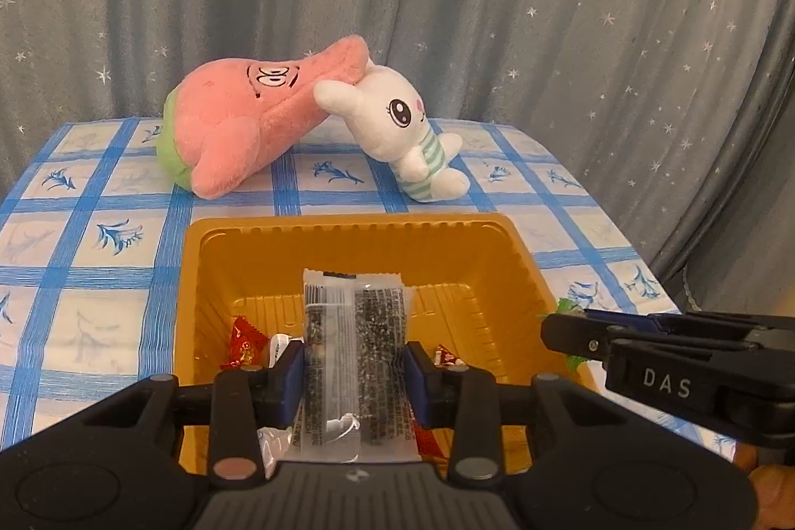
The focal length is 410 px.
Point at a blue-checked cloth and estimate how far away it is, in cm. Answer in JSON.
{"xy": [61, 308], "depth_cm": 28.8}
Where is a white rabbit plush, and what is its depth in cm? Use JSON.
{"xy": [384, 113], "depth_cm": 37.3}
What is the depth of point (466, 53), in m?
0.574
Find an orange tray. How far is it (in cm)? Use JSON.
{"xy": [482, 297], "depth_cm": 35.6}
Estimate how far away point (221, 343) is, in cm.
27.6
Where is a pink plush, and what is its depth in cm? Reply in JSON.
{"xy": [233, 115], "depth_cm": 36.3}
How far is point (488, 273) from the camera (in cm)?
35.4
